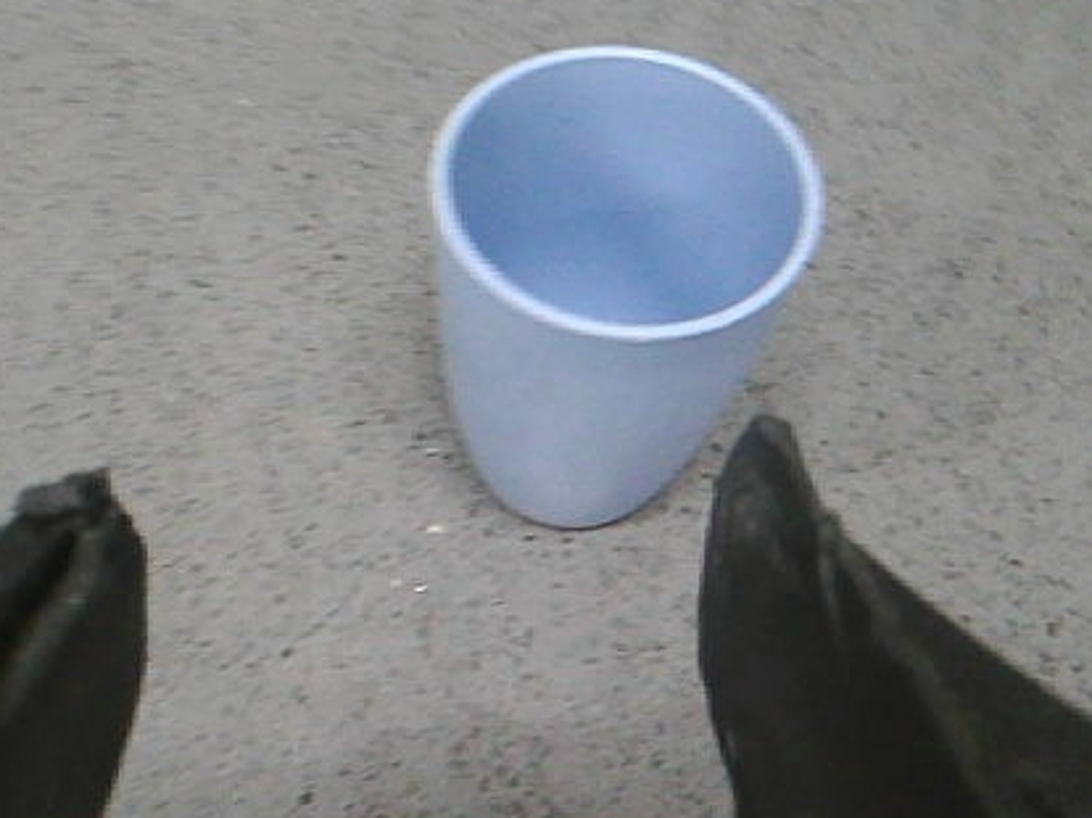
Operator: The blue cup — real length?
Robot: About 11.1 cm.
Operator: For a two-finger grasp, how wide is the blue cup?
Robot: About 7.3 cm.
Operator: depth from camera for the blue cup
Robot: About 31.4 cm.
